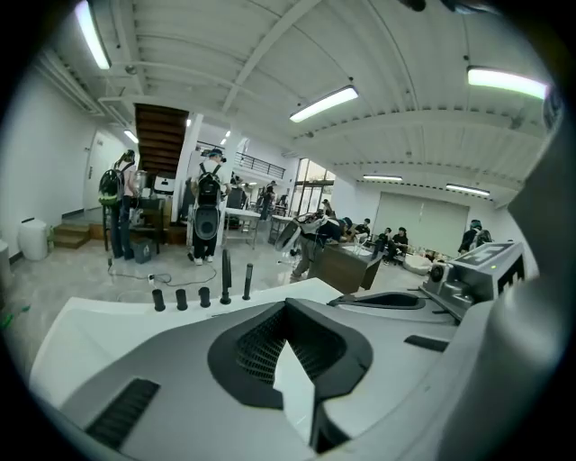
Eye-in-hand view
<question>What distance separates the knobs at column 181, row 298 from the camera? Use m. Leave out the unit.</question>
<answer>0.428</answer>
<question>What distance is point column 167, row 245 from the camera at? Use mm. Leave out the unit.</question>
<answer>2020</answer>
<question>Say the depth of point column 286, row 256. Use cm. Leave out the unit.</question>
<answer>297.3</answer>
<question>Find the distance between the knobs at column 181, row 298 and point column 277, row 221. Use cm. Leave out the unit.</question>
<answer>294.1</answer>
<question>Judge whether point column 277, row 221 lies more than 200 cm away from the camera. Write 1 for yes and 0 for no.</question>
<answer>1</answer>
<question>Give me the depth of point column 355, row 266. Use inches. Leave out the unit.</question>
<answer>43.3</answer>
